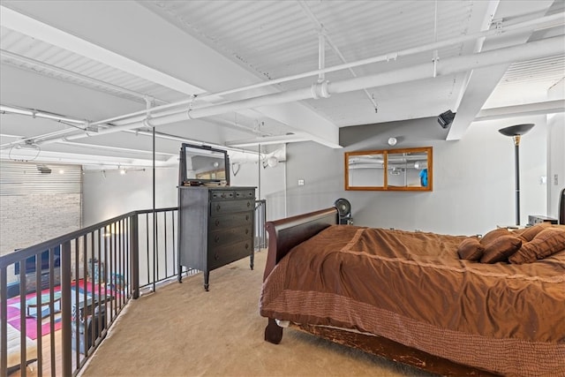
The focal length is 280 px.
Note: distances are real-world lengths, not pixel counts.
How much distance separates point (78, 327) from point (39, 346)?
43cm

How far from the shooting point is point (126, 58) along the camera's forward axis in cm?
174

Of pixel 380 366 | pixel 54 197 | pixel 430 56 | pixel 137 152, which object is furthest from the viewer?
pixel 54 197

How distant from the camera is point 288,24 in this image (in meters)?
1.97

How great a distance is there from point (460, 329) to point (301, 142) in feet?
15.6

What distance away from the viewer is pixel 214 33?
6.78ft

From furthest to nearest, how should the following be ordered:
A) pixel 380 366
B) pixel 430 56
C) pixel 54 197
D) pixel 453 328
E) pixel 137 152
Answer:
1. pixel 54 197
2. pixel 137 152
3. pixel 430 56
4. pixel 380 366
5. pixel 453 328

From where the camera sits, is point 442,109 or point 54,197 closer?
point 442,109

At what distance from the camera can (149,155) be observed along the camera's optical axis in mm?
6543

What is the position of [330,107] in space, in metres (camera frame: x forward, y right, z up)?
(4.09, 0.71, 1.20)

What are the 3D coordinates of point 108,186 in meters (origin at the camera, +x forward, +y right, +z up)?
(9.05, -5.70, 0.06)

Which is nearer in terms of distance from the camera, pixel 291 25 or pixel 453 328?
pixel 453 328

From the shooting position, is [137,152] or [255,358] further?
[137,152]

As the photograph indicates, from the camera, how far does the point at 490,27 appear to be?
166 cm

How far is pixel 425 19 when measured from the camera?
6.34ft

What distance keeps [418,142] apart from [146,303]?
4.70m

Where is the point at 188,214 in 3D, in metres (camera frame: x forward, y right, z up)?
(3.39, -1.15, -0.32)

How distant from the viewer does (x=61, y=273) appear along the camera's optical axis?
64.3 inches

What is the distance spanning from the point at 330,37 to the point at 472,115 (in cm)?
210

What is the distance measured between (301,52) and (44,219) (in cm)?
968

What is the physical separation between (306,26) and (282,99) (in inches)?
22.6

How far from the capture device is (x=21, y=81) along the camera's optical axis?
2848mm

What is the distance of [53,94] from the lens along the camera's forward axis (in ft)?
10.2
